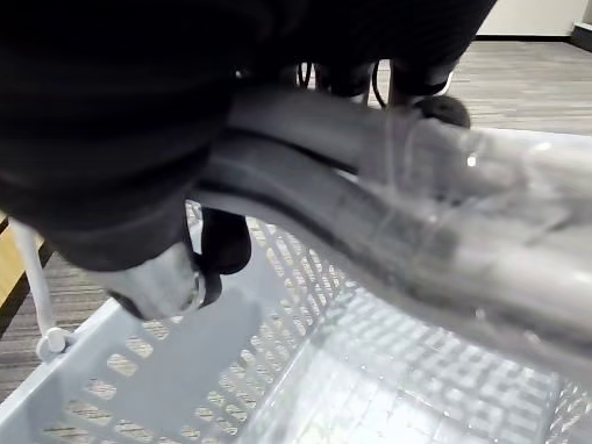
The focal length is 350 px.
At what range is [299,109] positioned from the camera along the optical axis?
77mm

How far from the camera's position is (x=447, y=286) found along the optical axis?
0.226 feet

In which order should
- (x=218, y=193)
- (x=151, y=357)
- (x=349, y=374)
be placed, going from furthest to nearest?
(x=349, y=374), (x=151, y=357), (x=218, y=193)

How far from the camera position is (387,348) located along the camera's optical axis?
1.085ft

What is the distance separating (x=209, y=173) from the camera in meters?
0.082

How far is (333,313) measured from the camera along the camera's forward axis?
1.183ft

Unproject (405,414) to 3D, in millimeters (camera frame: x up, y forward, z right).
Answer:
(-161, 288, 91)

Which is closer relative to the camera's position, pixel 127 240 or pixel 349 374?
pixel 127 240

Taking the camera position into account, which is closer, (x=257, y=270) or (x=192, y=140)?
(x=192, y=140)

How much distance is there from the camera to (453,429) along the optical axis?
0.910 ft

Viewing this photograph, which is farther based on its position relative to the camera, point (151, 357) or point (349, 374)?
point (349, 374)

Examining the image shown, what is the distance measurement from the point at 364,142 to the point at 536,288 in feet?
0.136

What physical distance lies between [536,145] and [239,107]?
0.061m

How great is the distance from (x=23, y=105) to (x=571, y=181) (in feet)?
0.290

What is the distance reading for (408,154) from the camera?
71 mm

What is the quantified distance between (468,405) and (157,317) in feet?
0.962

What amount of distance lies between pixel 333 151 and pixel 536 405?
1.047ft

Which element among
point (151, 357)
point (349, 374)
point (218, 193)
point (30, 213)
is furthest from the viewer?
point (349, 374)

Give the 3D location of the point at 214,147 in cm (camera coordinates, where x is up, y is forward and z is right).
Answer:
(1.7, 8.0, -1.8)

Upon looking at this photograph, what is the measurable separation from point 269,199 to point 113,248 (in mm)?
35

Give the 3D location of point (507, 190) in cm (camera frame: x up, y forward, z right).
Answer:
(0.6, 6.7, 4.0)

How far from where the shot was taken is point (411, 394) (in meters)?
0.298

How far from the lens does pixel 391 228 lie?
0.238 ft
